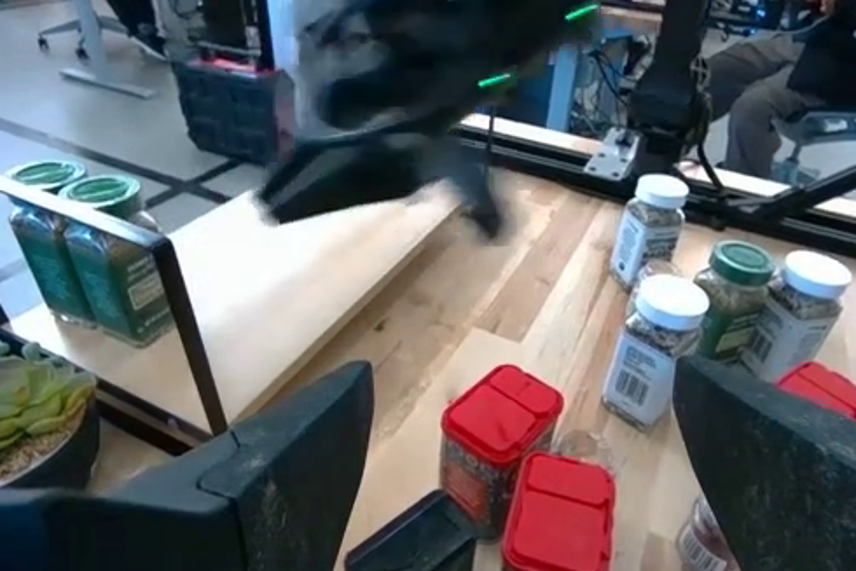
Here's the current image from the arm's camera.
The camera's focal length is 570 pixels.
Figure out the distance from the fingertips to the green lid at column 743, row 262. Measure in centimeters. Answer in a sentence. Measured from the fingertips, the green lid at column 743, row 262 is 36.9 centimetres away.
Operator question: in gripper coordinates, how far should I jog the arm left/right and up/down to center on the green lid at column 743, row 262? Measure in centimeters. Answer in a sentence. It's 19.6 centimetres to the right and 7.1 centimetres down in the gripper's frame.
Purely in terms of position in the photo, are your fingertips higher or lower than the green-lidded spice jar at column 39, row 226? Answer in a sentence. The fingertips are lower in the photo.
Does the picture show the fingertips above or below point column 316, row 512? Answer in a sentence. In the picture, the fingertips are above point column 316, row 512.
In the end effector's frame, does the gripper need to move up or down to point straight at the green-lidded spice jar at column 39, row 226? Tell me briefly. Go down.
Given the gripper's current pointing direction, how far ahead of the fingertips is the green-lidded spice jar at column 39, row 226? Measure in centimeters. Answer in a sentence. The green-lidded spice jar at column 39, row 226 lies ahead of the gripper tips, along the gripper axis, by 24.1 centimetres.
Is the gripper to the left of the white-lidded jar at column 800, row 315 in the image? yes
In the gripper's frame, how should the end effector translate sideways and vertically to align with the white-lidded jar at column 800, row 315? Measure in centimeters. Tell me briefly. You'd move 24.1 centimetres to the right and 10.9 centimetres down.
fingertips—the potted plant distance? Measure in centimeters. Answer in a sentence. Right now, the potted plant is 30.8 centimetres from the gripper tips.
